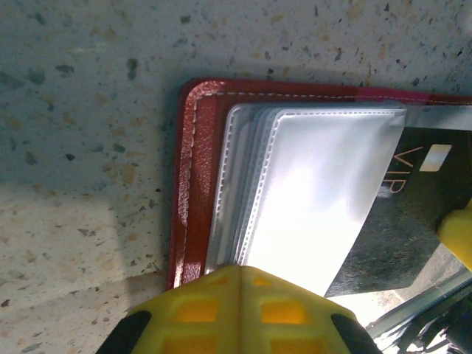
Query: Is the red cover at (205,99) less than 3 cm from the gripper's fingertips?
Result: No
